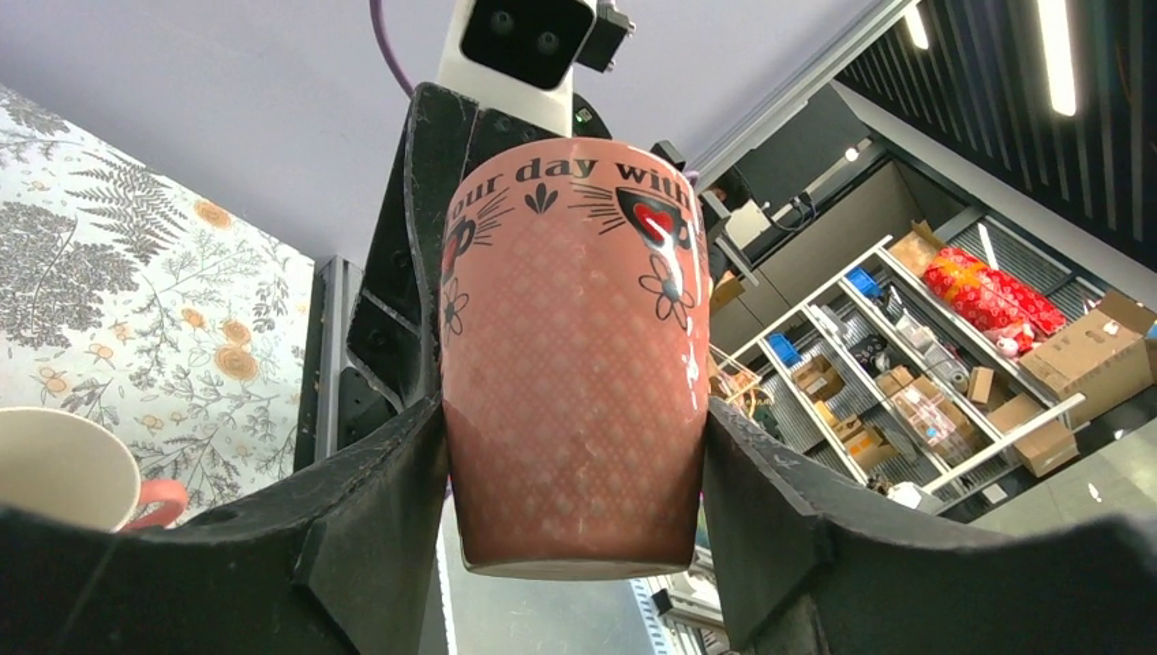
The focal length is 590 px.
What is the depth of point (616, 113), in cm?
75.2
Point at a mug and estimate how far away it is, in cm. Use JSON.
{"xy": [576, 280], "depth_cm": 11.5}
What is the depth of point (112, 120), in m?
0.605
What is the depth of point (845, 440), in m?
3.671
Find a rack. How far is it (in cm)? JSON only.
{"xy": [917, 467], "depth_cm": 340.9}
